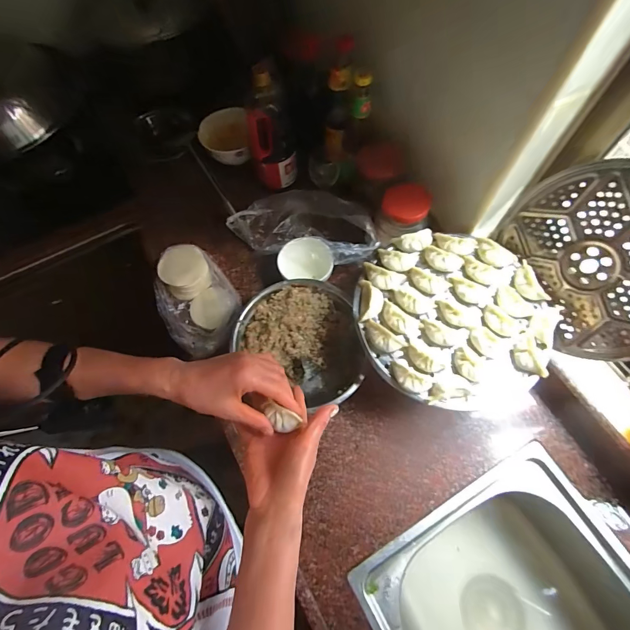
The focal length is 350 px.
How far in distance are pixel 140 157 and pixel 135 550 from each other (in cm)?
92.2

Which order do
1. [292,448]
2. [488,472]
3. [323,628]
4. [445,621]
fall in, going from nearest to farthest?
[292,448] < [323,628] < [488,472] < [445,621]

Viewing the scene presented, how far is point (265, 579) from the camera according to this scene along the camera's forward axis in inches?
13.18

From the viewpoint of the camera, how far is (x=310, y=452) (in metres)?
0.384

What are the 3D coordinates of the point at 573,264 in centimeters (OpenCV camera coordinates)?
(41.1, -8.0, 55.5)

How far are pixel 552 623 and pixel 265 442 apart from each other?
67.1 centimetres

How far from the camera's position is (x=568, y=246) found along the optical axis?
0.553m

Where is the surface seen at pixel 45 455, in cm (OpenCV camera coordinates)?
(-20.4, 10.7, 26.5)

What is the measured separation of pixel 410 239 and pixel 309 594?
1.896 ft

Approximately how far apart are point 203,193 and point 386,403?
2.260ft

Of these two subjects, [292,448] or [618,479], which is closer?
[292,448]

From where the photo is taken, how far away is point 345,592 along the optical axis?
524 millimetres

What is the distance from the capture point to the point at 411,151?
729 mm

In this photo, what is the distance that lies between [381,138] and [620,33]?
0.406m

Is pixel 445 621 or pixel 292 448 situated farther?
pixel 445 621

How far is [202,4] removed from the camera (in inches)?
34.32

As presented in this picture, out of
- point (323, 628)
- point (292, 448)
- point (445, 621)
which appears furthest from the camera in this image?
point (445, 621)

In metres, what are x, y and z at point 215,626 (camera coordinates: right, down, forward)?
(-0.108, 0.337, 0.377)

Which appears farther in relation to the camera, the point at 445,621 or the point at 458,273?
the point at 445,621

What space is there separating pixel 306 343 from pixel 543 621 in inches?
26.33

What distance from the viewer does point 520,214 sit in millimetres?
597

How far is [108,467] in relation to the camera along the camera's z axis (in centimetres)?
31.4

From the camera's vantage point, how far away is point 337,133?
0.726 m
